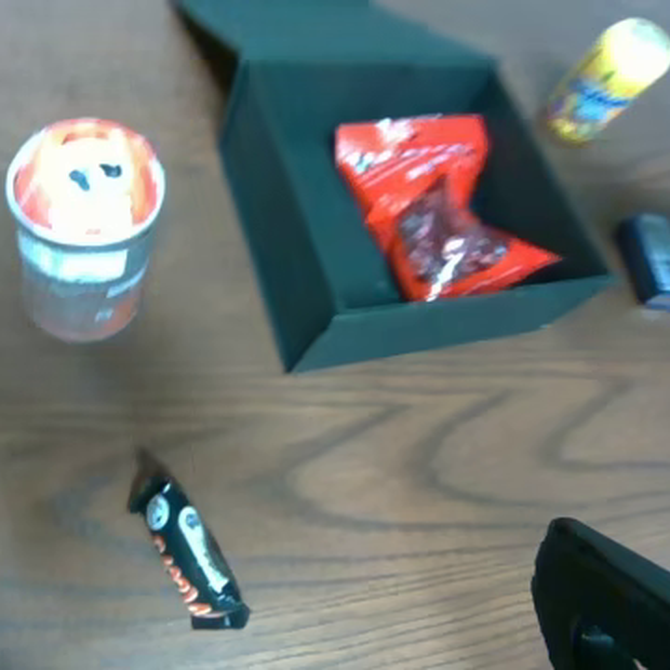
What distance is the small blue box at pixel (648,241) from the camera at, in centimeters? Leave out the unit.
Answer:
48.3
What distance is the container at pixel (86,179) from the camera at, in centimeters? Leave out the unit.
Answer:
27.8
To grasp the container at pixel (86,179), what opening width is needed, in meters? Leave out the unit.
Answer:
0.059
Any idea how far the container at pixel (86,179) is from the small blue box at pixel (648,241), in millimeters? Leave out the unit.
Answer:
445
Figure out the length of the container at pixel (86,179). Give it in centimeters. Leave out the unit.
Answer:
11.9
